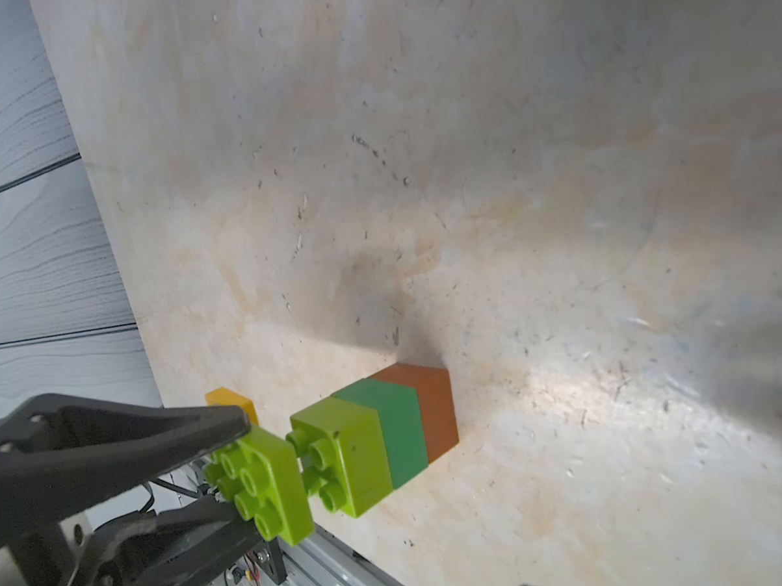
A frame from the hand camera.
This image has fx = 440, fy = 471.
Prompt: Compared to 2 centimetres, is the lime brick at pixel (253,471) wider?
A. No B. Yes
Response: B

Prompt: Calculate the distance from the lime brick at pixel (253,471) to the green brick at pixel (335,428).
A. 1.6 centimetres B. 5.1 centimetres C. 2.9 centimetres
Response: C

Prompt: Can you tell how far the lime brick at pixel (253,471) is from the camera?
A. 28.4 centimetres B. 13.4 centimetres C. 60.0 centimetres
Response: B

